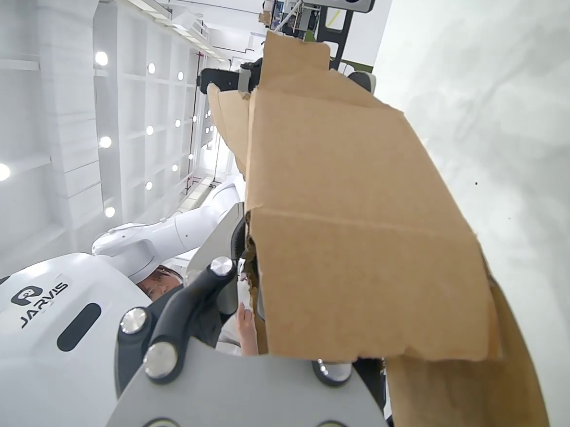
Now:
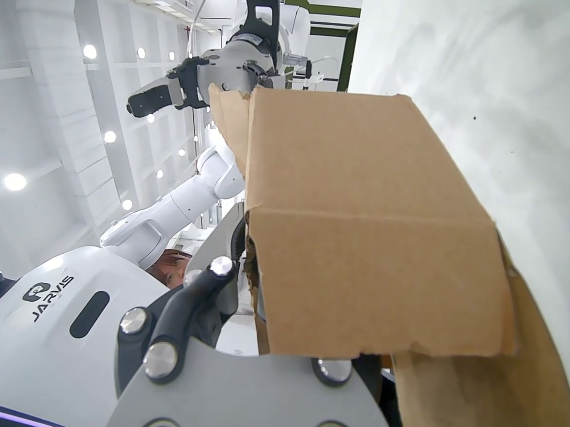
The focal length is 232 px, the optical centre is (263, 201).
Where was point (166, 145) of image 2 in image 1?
[160, 158]
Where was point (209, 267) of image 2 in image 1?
on the gripper
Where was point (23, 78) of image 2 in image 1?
[29, 71]
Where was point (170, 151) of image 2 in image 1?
[163, 165]
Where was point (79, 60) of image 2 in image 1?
[89, 64]
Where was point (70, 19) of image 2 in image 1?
[88, 25]
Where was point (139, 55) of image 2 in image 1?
[149, 70]
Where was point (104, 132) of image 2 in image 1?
[101, 137]
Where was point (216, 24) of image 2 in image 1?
[227, 55]
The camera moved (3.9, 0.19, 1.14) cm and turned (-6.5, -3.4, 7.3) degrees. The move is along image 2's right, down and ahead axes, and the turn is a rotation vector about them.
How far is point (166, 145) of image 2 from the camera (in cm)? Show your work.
Match in image 1: (160, 158)
Lens distortion: small
Without the rotation = (160, 158) rotated by (6.5, 3.4, -7.3) degrees = (168, 144)
Parallax in x = 168 - 166 = 2 px, too small to triangulate
Depth by eye: about 598.7 cm
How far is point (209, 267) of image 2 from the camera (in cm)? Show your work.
Match in image 1: it moves with the camera, so can't triangulate
Depth by eye: about 8.2 cm
